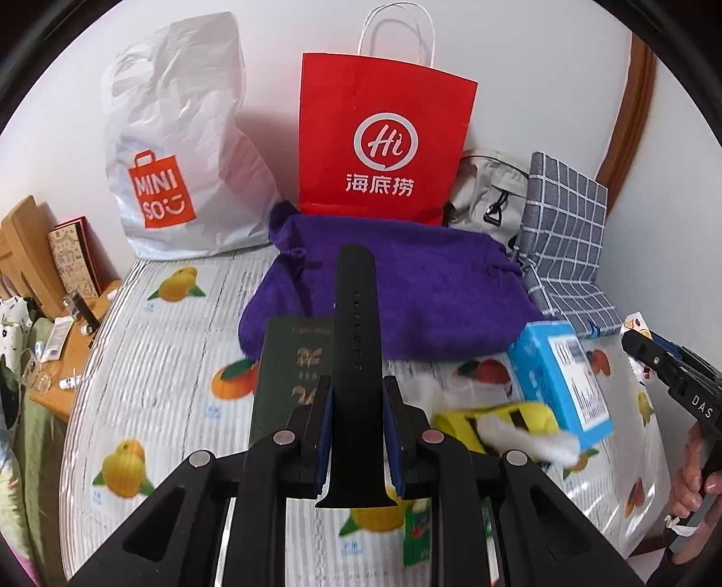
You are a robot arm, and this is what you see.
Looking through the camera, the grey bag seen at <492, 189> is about 38.7 cm away.
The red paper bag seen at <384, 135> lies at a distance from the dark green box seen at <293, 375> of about 30.7 cm.
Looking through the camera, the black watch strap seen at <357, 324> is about 12.4 cm away.
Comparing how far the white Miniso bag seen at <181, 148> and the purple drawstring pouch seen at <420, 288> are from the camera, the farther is the purple drawstring pouch.
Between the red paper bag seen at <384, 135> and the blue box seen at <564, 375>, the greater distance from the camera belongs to the red paper bag.
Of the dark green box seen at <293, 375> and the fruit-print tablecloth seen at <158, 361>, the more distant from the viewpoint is the fruit-print tablecloth.
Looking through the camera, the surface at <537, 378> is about 25.0 cm away.
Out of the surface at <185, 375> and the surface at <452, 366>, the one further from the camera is the surface at <452, 366>.
